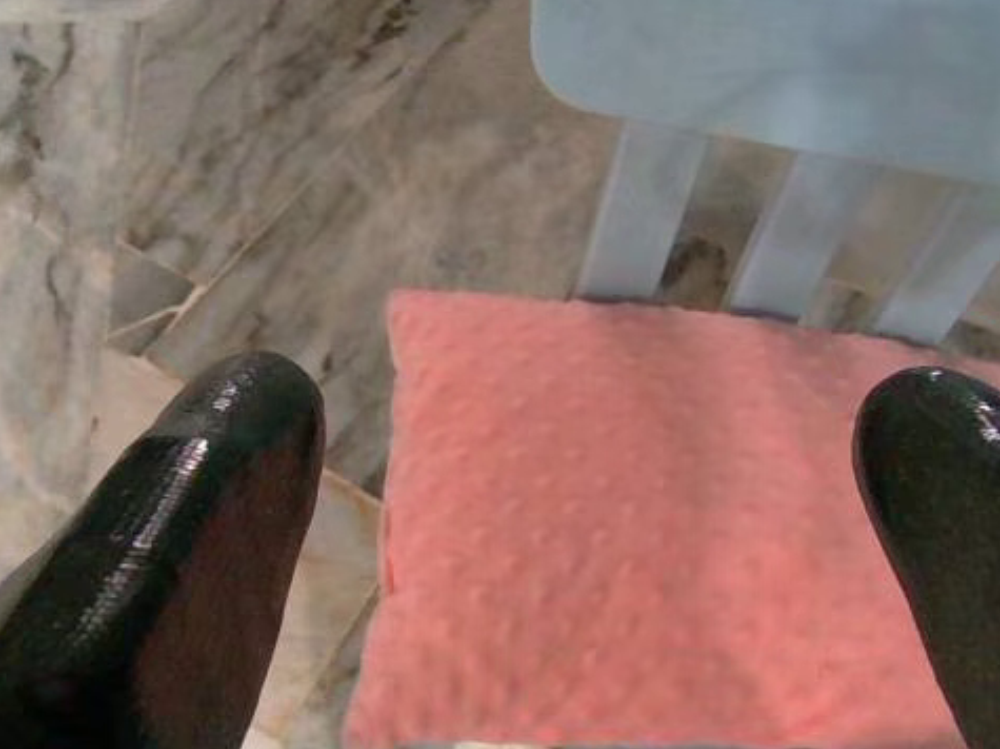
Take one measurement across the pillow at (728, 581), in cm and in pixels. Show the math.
Real size: about 21.9 cm
Opposite edges: (717, 744), (746, 318)
Apparent size = sqrt((746 - 717)^2 + (744 - 318)^2) = 427 px
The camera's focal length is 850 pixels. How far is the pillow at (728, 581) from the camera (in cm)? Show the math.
Depth = focal length * real size / apparent size = 850 * 21.9 / 427 = 43.6 cm
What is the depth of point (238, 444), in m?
0.079
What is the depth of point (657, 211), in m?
0.458
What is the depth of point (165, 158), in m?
0.905
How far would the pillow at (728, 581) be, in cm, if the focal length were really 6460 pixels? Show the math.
Depth = focal length * real size / apparent size = 6460 * 21.9 / 427 = 331.3 cm
